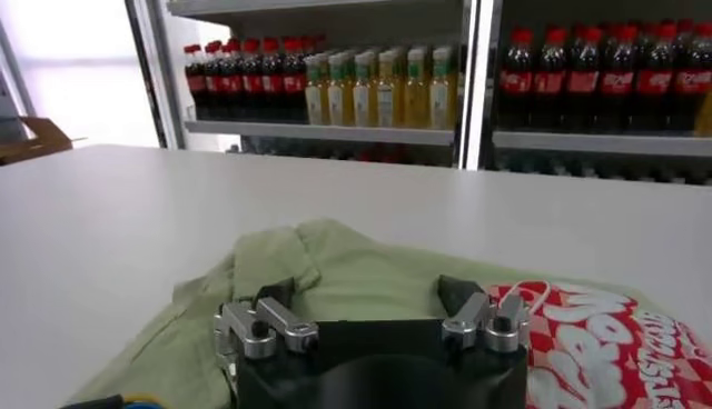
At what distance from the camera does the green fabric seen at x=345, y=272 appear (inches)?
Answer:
10.3
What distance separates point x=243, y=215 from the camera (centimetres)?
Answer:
37.8
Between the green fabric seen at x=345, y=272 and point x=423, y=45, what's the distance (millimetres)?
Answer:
1127
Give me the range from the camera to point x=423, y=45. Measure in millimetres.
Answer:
1201
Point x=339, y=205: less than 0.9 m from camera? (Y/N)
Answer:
Y.
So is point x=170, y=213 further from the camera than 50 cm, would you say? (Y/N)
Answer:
N.
